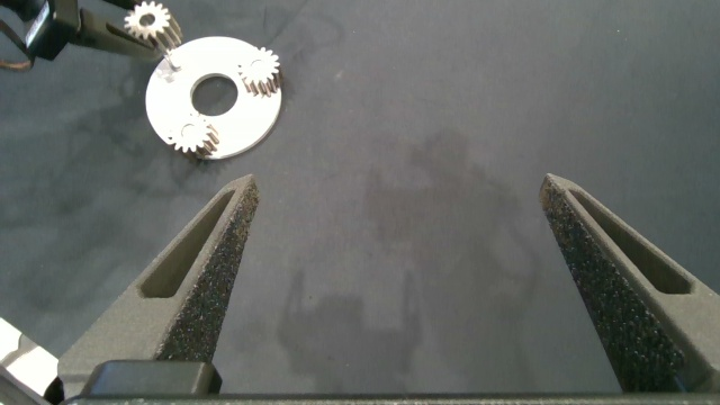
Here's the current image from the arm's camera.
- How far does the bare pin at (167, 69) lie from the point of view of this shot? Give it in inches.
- I'd estimate 15.1 inches.
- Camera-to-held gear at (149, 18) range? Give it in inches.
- Somewhere near 13.3 inches.
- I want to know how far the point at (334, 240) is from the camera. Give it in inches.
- That's 14.2 inches.
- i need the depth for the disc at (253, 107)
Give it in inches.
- 15.0 inches or so.
